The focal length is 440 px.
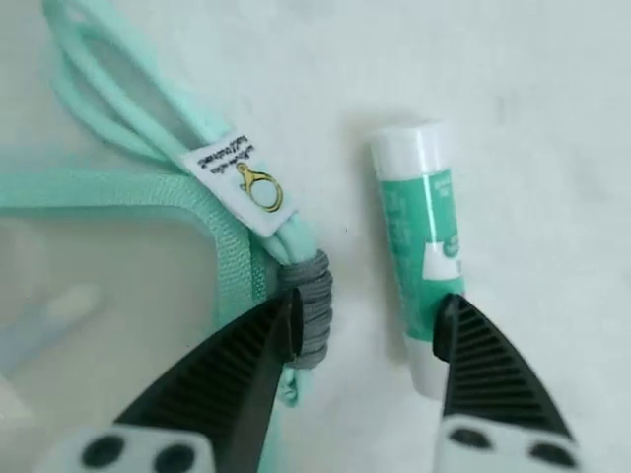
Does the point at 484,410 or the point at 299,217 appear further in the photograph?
the point at 299,217

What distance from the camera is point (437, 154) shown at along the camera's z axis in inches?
4.87

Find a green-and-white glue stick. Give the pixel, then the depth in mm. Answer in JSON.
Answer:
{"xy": [423, 241], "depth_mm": 131}

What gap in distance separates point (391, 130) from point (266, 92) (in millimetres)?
40

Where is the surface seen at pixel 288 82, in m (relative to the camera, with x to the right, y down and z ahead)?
(-0.010, -0.046, 0.132)

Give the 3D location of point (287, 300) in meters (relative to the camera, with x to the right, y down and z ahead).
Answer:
(-0.010, 0.018, 0.125)

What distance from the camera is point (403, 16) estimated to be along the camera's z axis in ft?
0.402

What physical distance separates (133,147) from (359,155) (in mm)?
67

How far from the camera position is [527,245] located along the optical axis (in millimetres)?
143

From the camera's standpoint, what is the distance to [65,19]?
4.76 inches

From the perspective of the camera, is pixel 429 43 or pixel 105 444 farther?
pixel 429 43

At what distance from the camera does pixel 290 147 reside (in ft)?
0.449

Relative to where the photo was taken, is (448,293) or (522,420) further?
(448,293)

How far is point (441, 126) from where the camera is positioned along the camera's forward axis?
0.124 metres

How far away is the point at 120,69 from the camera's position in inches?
5.14

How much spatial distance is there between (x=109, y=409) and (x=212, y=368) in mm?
97

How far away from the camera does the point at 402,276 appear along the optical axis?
13.8 cm

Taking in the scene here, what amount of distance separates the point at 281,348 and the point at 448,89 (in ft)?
0.288
